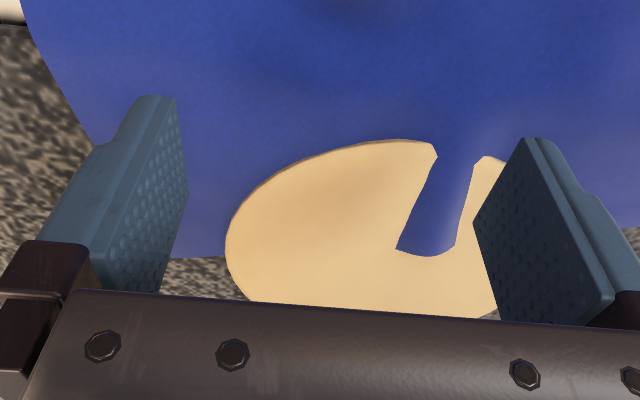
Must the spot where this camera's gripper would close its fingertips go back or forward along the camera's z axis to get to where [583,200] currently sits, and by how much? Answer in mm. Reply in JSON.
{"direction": "back", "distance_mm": 27}

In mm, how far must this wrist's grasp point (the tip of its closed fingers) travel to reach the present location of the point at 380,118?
43

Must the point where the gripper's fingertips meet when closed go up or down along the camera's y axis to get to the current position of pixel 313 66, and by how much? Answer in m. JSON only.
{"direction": "up", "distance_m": 0.036}

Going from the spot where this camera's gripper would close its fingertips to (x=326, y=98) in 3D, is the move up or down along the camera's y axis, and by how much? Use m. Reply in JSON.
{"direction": "up", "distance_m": 0.027}

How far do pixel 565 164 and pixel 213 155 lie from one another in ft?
0.42

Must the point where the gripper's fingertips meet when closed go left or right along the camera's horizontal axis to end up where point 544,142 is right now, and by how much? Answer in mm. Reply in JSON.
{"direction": "right", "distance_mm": 55}

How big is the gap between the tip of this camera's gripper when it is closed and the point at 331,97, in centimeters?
3.8

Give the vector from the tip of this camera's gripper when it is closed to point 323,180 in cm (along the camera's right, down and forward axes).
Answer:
(-0.5, 0.1, 5.3)

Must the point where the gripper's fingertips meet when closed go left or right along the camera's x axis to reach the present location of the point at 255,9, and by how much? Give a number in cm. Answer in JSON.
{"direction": "left", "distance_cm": 2.8}

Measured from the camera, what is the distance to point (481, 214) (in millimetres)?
139

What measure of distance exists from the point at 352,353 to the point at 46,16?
0.14m

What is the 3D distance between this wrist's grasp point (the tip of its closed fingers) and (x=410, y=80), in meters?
0.05

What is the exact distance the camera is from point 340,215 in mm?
200

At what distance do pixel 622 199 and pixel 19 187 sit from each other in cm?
27.4

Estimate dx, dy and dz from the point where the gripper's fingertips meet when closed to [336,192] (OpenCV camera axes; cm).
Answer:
(0.0, 0.7, 5.9)

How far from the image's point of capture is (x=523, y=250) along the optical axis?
4.46 inches

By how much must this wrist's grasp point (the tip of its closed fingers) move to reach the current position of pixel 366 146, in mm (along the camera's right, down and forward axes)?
(12, -12, 41)

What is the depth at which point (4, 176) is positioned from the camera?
0.628 feet

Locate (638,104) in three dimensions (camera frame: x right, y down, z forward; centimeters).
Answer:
(11.8, -3.5, 15.9)

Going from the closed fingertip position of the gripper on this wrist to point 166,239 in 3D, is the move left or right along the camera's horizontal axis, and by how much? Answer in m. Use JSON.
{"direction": "left", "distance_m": 0.049}
